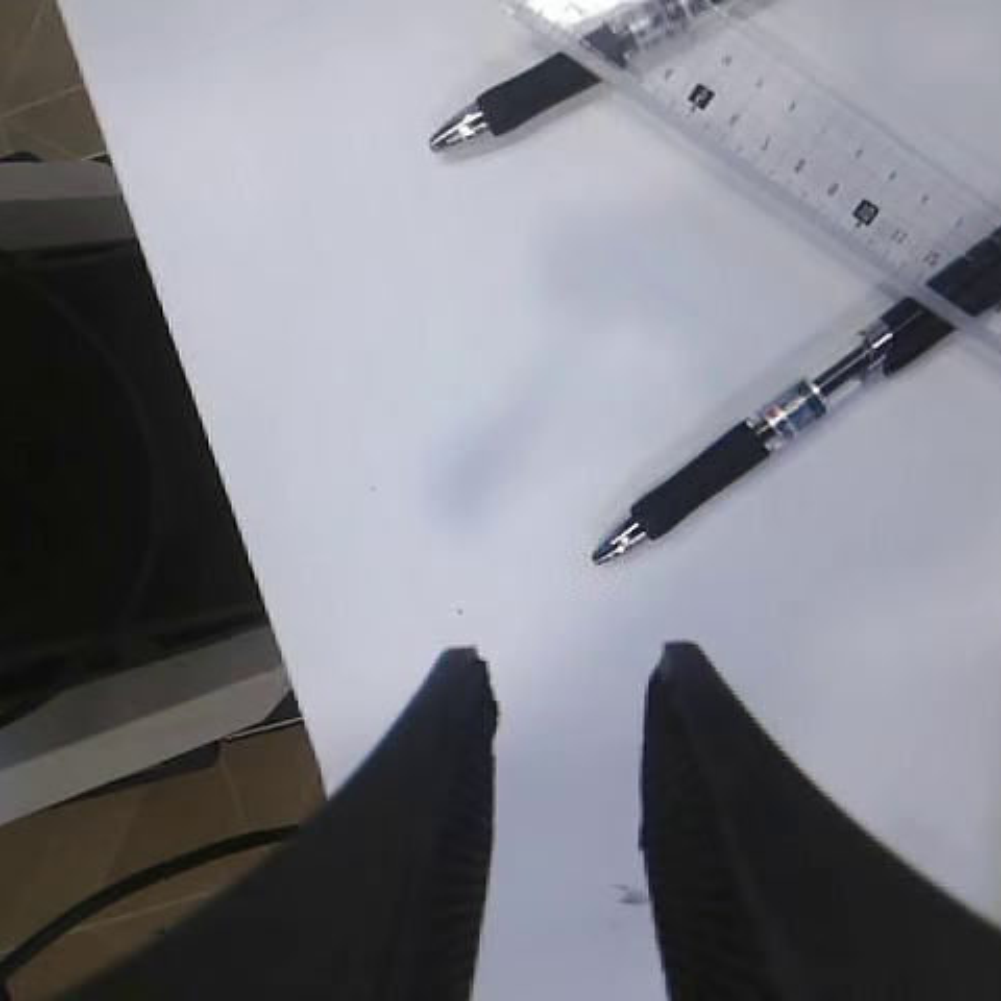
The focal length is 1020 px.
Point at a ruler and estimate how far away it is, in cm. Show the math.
Pixel: (697, 63)
Opposite edges: (772, 197), (845, 98)
Apparent span = √((845 - 772)² + (197 - 98)²) = 123 px
Physical span ≈ 3.0 cm
Depth = focal length × physical span / apparent span = 1020 × 3.0 / 123 = 24.9 cm
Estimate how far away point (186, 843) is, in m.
1.06
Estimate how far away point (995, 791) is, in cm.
27.9
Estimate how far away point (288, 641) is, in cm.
28.9
